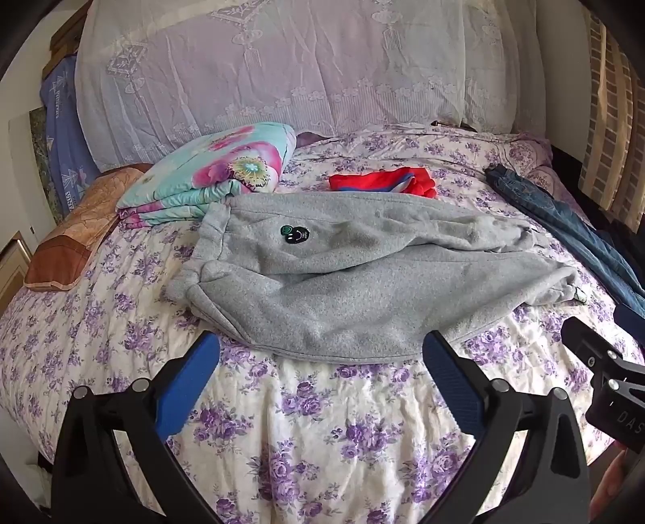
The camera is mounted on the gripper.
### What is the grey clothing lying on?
A floral bedspread

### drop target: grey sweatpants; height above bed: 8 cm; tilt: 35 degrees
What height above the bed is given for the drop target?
8 cm

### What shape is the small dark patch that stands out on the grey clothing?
Roughly oval

### How much distance separates the camera from the spot at (293, 77)? (in m)
0.623

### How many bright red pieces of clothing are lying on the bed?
There is one bright red piece of clothing on the bed.

### How much distance separates the camera from the folded quilt located at (218, 173)? (in m)
0.450

